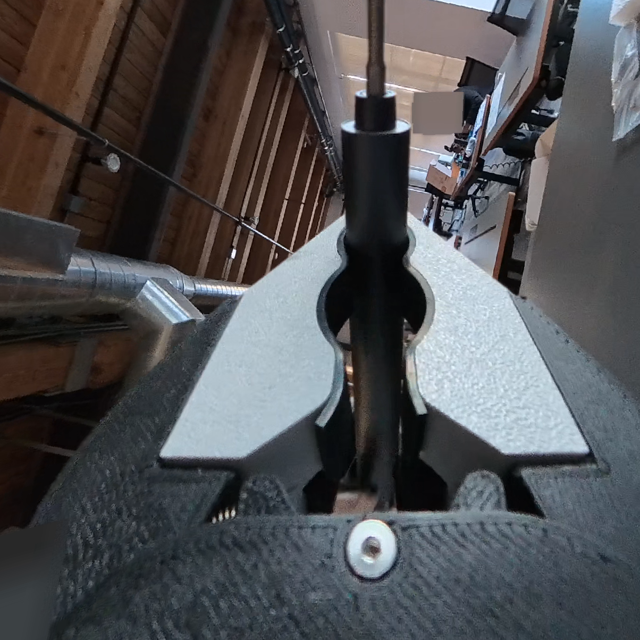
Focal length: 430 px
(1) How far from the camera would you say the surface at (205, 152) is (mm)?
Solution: 4417 millimeters.
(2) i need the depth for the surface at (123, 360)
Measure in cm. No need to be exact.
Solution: 291 centimeters.
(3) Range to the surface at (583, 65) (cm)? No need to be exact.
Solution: 33 centimeters.
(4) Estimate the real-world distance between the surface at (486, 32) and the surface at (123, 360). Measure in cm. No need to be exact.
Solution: 487 centimeters.
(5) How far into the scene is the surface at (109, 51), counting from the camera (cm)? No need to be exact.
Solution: 284 centimeters.
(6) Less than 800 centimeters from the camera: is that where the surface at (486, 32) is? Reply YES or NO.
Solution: YES.
